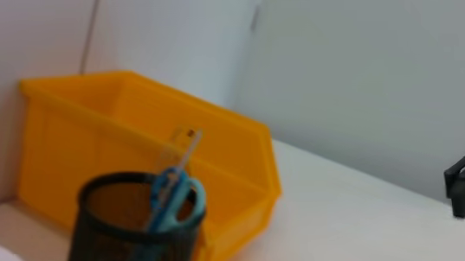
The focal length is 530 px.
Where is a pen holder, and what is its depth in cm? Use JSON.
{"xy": [131, 245], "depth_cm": 31.2}
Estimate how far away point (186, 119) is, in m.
0.542
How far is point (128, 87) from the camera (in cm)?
57.0
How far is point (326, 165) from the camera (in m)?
0.802
